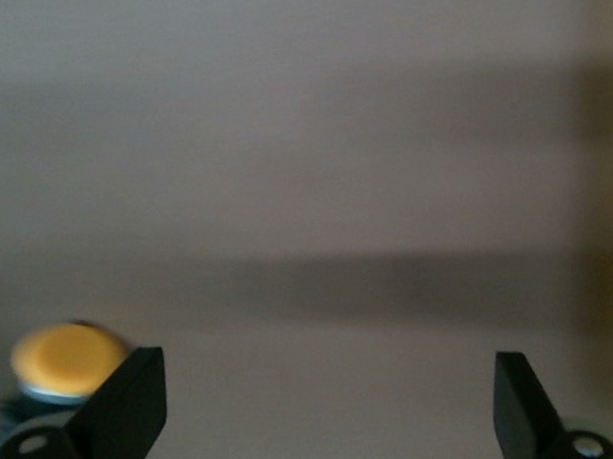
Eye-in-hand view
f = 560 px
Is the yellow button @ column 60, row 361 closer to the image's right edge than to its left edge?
No.

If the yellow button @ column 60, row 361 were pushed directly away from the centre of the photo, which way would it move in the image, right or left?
Left.

